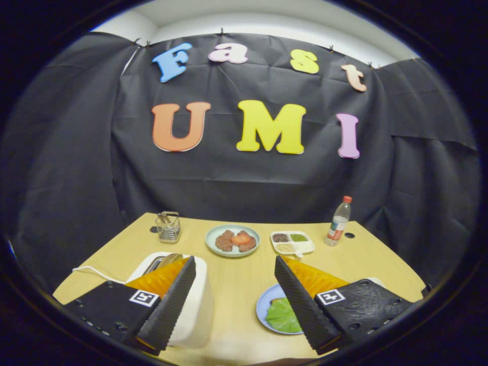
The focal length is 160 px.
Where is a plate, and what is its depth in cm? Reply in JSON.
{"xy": [216, 232], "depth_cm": 62.3}
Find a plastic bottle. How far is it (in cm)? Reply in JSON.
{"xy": [342, 214], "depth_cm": 52.0}
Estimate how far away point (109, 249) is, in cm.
39.6
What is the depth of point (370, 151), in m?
0.778
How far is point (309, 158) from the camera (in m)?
0.815
